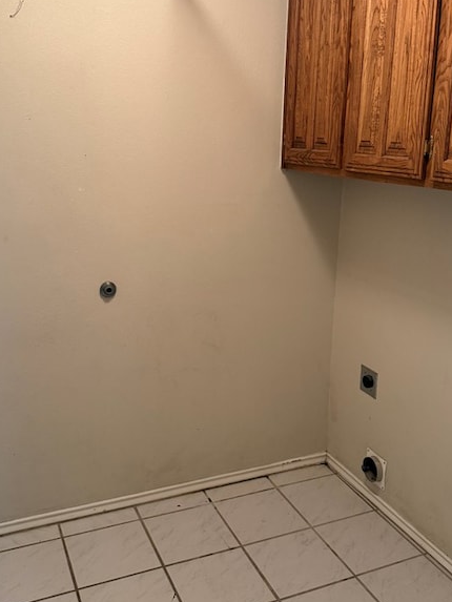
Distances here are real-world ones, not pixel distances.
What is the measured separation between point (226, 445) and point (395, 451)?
0.71m

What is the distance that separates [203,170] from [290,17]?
67 centimetres

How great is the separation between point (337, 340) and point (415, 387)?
0.50m

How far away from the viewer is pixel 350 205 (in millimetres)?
2407

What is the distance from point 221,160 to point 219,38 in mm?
444

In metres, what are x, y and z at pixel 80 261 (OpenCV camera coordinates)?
(-0.52, -0.15, 2.13)

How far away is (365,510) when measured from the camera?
239 centimetres

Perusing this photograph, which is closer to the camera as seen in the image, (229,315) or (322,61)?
(322,61)

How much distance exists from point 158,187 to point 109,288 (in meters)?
0.42

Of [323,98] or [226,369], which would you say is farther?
[226,369]

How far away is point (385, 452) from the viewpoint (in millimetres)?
2341

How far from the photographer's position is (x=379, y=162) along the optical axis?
1758 millimetres

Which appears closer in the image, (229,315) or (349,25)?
(349,25)

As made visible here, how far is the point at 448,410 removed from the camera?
2011 millimetres

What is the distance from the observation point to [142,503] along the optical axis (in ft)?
7.97

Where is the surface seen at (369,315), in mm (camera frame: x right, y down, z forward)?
(581, 59, 2364)

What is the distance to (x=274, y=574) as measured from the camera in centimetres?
204

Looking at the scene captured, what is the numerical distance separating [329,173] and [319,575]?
4.50 feet

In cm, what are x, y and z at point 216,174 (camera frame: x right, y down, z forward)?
(-4, -49, 224)

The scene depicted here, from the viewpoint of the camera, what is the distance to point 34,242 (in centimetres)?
206

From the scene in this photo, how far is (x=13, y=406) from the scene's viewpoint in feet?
7.10
